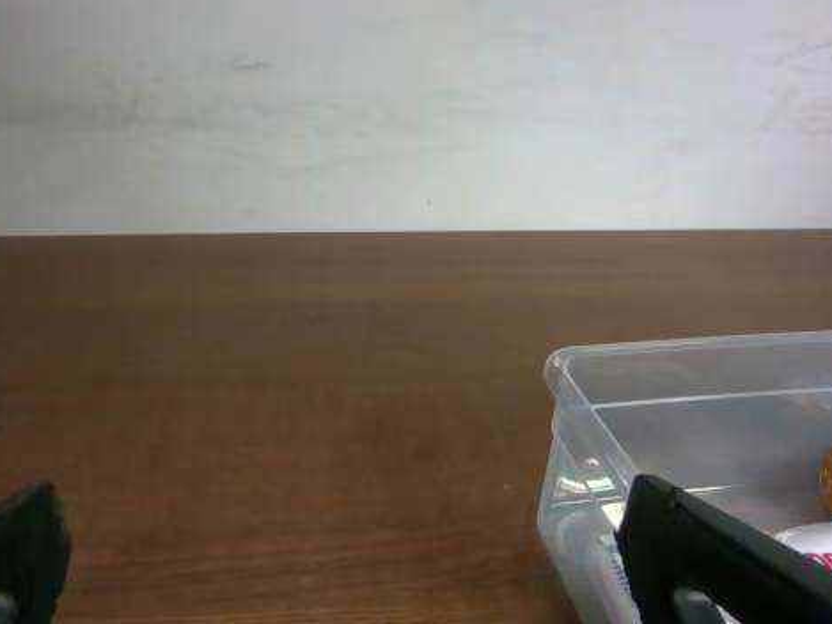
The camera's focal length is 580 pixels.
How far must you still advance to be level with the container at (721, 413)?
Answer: about 16.7 centimeters
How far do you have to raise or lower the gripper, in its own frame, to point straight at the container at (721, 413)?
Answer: 10.5 centimeters down
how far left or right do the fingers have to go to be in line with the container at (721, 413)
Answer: 19.0 centimeters to the right
